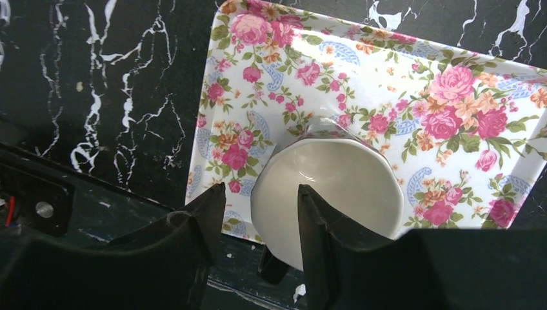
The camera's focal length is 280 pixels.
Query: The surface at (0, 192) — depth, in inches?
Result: 12 inches.
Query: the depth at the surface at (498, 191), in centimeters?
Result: The surface at (498, 191) sits about 26 centimeters away.
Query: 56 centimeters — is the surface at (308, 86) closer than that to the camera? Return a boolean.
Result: true
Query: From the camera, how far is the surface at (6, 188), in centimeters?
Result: Looks like 31 centimeters.
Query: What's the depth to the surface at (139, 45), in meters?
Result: Somewhere near 0.25 meters.
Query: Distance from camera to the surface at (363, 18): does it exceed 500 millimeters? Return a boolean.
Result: false
